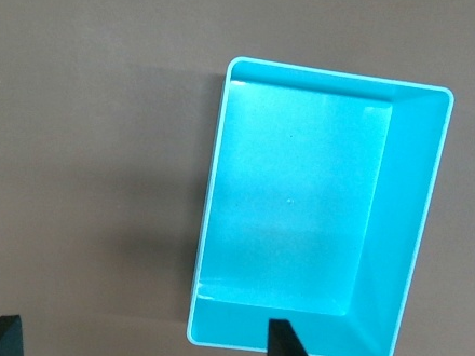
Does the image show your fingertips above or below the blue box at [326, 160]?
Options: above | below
below
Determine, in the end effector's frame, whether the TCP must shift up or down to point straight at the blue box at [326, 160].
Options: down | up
up
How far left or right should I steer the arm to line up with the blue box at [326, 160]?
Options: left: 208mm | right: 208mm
right: 208mm
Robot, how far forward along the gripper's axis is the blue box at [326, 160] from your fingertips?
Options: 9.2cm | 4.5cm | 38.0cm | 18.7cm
38.0cm
